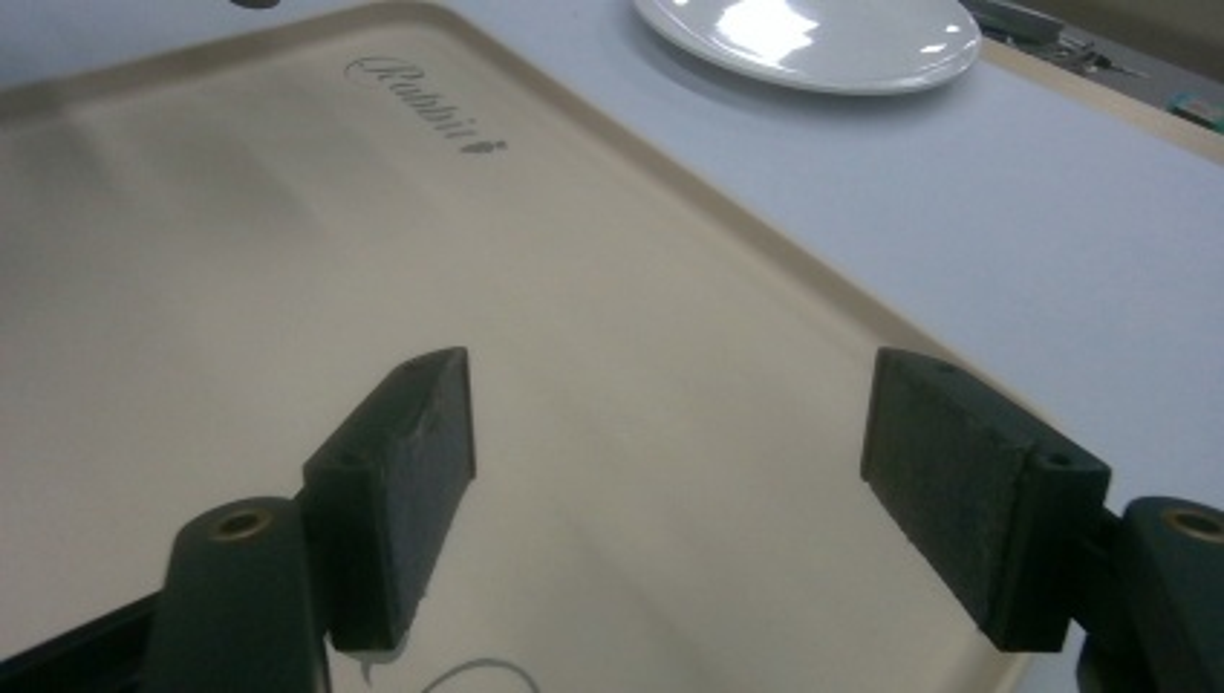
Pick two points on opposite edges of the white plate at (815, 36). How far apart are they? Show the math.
Physical size ≈ 17.1 cm
Edges: (679, 47), (980, 47)
Apparent size = 980 - 679 = 301 px
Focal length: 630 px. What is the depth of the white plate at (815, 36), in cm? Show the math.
Distance from the camera = focal length · physical size / apparent size = 630 · 17.1 / 301 = 35.8 cm
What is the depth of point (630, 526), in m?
0.169
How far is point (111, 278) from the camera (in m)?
0.205
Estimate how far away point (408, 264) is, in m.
0.222
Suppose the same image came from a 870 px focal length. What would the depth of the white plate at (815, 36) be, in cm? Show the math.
Distance from the camera = focal length · physical size / apparent size = 870 · 17.1 / 301 = 49.4 cm
